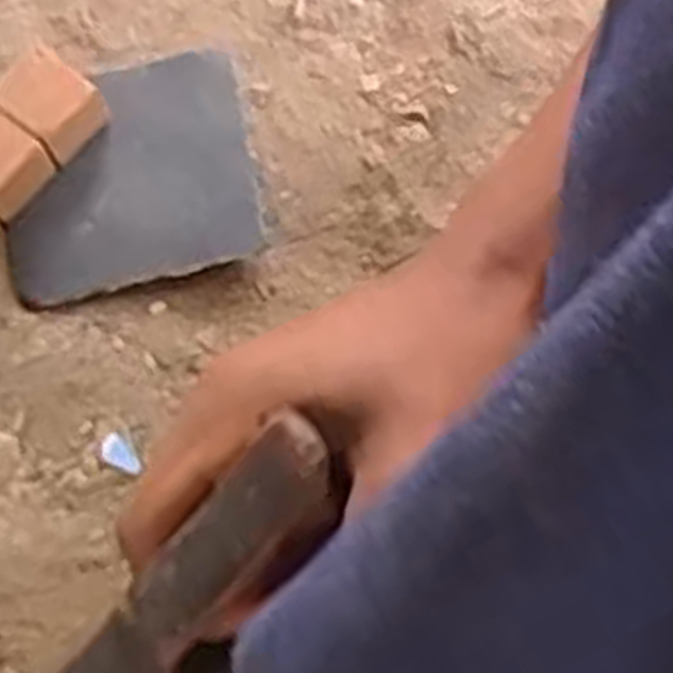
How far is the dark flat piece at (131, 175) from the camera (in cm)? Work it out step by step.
Endpoints: (6, 230), (257, 170)
True size ≈ 11.9 cm
Apparent size = √((257 - 6)² + (230 - 170)²) = 258 px
Focal length ≈ 1320 px
Distance from the camera = focal length · true size / apparent size = 1320 · 11.9 / 258 = 60.9 cm
